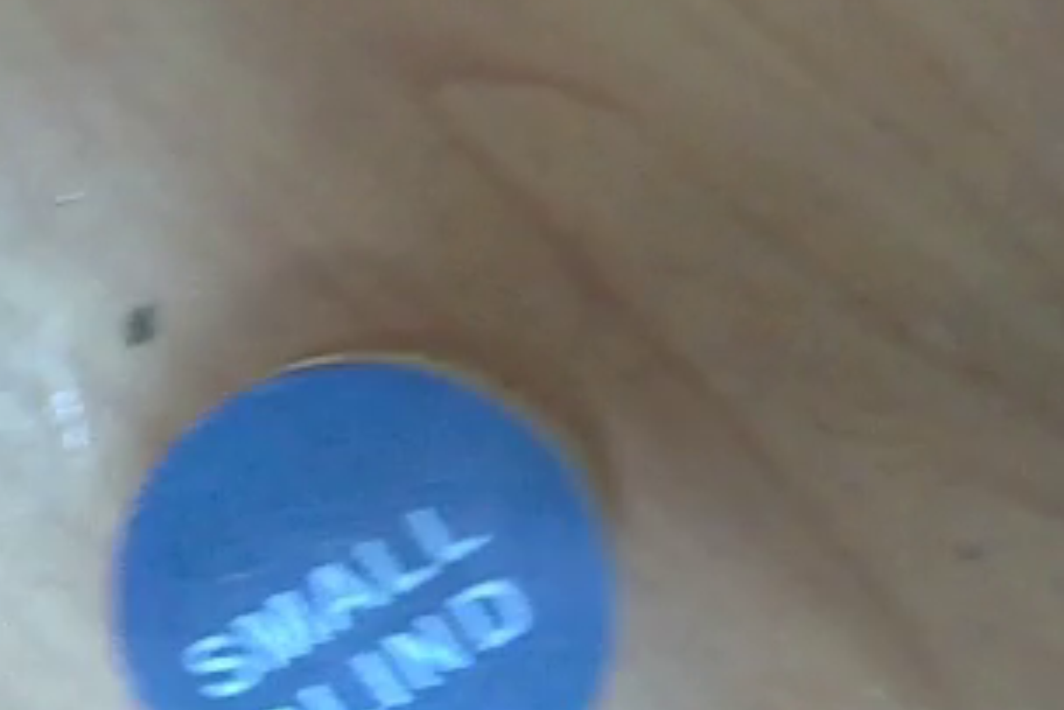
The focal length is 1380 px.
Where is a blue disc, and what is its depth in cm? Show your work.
Pixel: (365, 561)
Edges: (117, 599), (610, 599)
Size in pixels = 610 - 117 = 493 px
Real size: about 4.6 cm
Depth = focal length * real size / size in pixels = 1380 * 4.6 / 493 = 12.9 cm
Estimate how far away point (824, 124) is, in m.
0.13
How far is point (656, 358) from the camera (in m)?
0.13
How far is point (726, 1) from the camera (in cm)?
12.7
